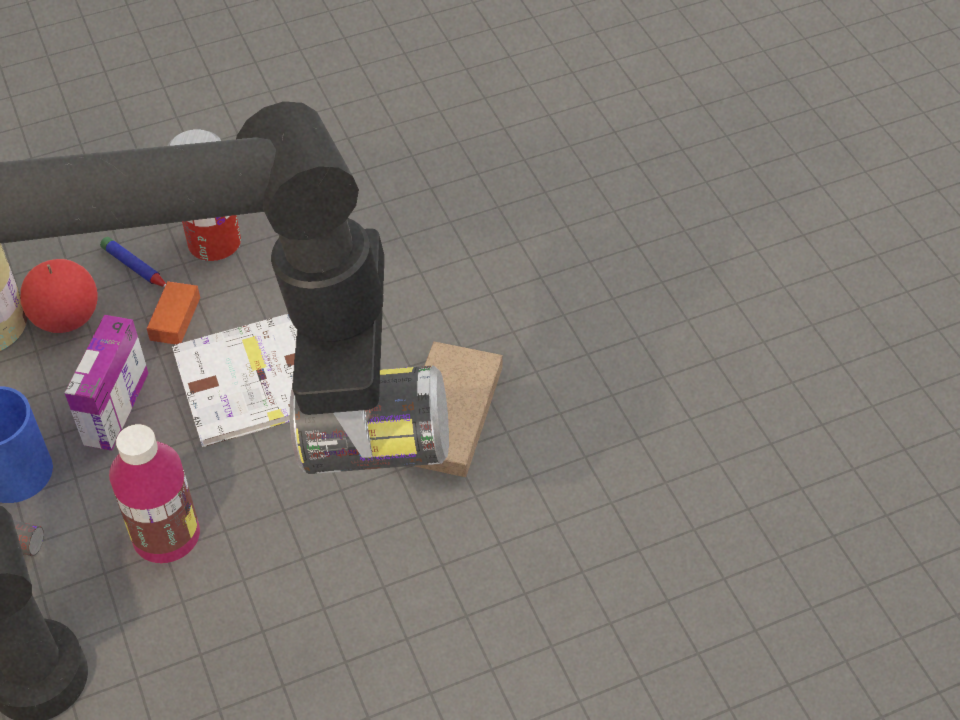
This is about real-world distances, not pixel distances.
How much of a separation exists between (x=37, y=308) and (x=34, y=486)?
17.8cm

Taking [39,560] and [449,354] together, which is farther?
[449,354]

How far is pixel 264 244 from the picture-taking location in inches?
59.24

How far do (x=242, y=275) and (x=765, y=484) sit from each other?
546mm

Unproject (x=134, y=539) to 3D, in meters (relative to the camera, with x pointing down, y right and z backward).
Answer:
(0.150, -0.289, -1.256)

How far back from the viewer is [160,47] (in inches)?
66.91

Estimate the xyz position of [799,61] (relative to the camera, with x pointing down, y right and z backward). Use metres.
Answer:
(-0.332, 0.356, -1.671)

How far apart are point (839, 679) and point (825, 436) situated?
24.0 centimetres

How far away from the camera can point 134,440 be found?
1.183 meters

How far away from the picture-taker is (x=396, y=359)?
1.409 metres

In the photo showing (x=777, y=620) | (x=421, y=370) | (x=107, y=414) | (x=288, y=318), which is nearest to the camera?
(x=421, y=370)

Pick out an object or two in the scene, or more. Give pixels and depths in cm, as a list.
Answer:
- bottle (153, 496): 119.9 cm
- can (391, 427): 109.6 cm

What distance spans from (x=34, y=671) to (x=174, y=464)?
7.52 inches

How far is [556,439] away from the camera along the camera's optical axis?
134.9 centimetres

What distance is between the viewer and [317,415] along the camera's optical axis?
1.101m

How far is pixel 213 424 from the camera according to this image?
1351 millimetres

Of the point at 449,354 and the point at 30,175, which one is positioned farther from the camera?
the point at 449,354

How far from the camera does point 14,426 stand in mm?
1330
